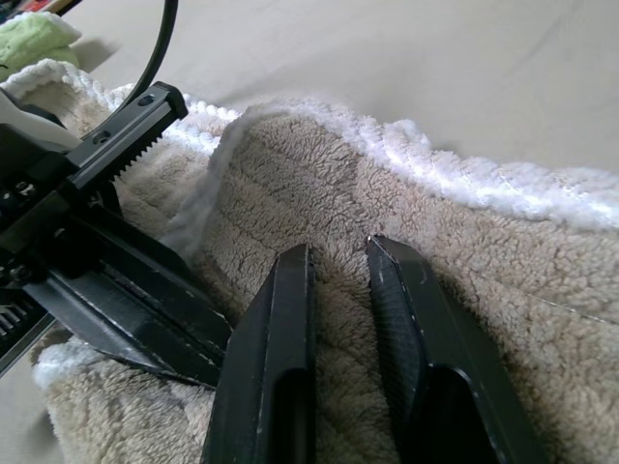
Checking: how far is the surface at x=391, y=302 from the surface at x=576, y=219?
About 42 millimeters, straight-line.
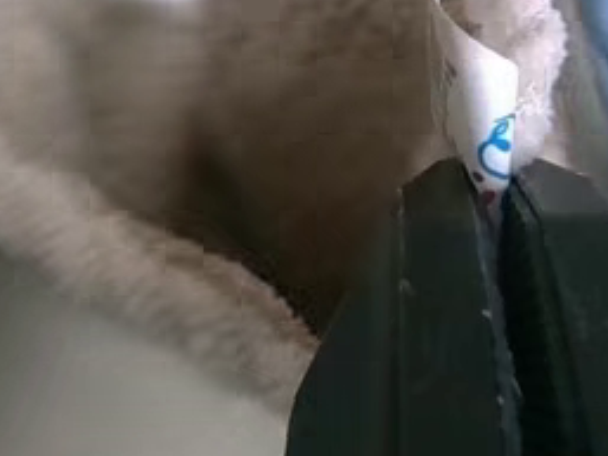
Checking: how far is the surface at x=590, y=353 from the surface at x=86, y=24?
About 151 millimeters, straight-line.
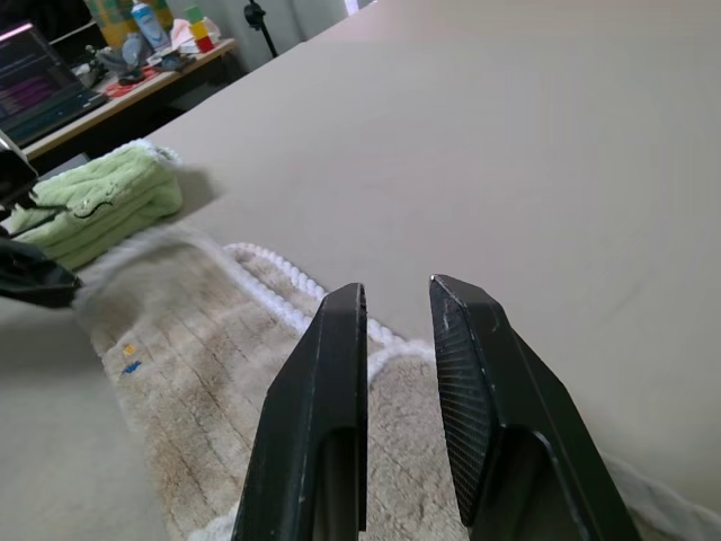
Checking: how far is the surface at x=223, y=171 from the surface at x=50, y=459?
About 291 millimeters, straight-line.
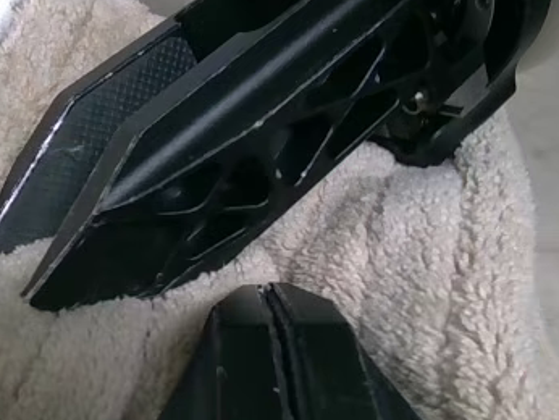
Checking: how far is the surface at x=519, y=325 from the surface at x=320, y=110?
About 42 millimeters, straight-line.
